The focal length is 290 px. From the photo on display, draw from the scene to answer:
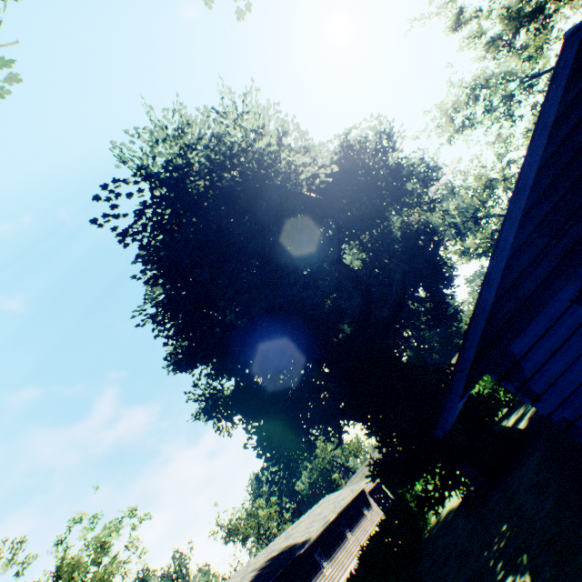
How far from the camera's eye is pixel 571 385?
14.2ft

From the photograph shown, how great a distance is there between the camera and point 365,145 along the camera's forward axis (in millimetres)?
19125

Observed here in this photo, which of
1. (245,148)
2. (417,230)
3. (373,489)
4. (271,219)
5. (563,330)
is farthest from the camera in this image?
(373,489)

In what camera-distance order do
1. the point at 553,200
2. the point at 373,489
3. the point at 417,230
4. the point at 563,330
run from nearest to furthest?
the point at 563,330 < the point at 553,200 < the point at 417,230 < the point at 373,489

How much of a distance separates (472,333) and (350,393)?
47.5 feet

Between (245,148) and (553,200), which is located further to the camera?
(245,148)

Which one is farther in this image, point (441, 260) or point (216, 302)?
point (441, 260)

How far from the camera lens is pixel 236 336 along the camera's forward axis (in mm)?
20094

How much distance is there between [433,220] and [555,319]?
15.9 metres

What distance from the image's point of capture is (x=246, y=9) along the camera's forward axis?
9758 mm

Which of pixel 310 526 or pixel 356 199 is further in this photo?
pixel 310 526

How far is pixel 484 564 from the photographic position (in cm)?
959

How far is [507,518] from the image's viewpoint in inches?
417

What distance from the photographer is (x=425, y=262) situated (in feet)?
83.7

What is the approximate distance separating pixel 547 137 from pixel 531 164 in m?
0.94

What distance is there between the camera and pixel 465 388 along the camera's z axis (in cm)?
504

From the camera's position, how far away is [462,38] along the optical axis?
24.5 m

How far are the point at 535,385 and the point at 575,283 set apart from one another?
1691 millimetres

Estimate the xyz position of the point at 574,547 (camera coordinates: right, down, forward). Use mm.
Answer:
(6605, 5990, 6785)

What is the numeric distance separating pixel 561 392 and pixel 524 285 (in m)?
1.68

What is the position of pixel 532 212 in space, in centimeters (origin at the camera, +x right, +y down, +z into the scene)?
(411, -134, 496)

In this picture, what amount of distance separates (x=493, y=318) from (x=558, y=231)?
1.71 meters

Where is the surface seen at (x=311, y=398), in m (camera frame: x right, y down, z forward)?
(1.46, 7.68, 20.75)
